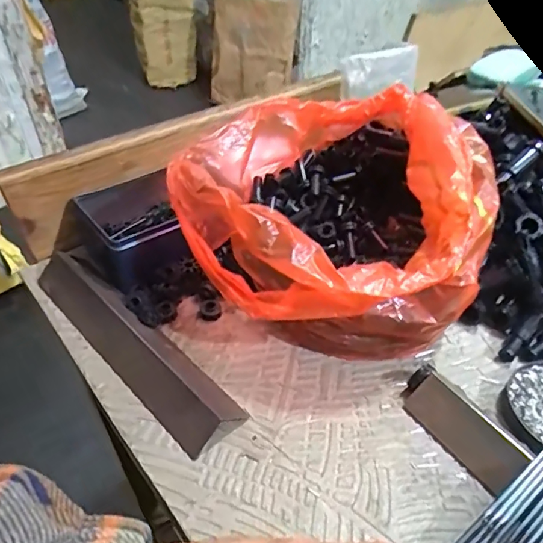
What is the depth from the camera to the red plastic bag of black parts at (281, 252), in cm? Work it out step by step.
Edges: (169, 200), (498, 200)
Actual span parallel to the image plane ~ 30.2 cm
Apparent span = 498 - 169 = 329 px
Focal length ~ 470 px
Distance = focal length * actual span / apparent span = 470 * 30.2 / 329 = 43.1 cm
